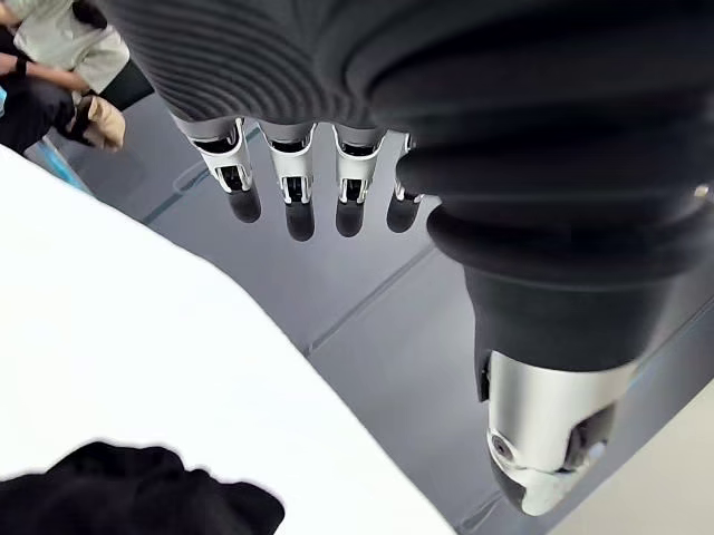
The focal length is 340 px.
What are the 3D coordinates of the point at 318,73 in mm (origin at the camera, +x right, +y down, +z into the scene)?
(-9, -40, 66)

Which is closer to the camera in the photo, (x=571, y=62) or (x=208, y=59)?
(x=571, y=62)

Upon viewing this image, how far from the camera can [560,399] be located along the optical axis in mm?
77

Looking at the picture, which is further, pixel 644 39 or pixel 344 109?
pixel 344 109

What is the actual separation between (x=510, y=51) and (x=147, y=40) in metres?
0.073

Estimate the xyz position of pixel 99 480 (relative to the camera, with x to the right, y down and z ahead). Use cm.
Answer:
(-12.1, 9.2, 15.4)

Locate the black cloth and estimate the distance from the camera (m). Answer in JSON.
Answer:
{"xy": [124, 497], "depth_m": 0.150}

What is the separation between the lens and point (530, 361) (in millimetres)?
73

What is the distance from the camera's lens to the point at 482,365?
0.294 ft

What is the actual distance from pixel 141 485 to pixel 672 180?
0.707 feet

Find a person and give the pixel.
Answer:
(63, 62)

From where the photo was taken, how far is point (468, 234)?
67 millimetres

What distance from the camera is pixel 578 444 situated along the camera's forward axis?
8.5 cm

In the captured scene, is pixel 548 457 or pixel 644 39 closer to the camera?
pixel 644 39

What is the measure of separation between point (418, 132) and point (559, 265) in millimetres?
34

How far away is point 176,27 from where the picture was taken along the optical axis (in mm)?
65

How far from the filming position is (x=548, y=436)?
8.5 cm

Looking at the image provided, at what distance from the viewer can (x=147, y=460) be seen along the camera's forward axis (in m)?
0.174
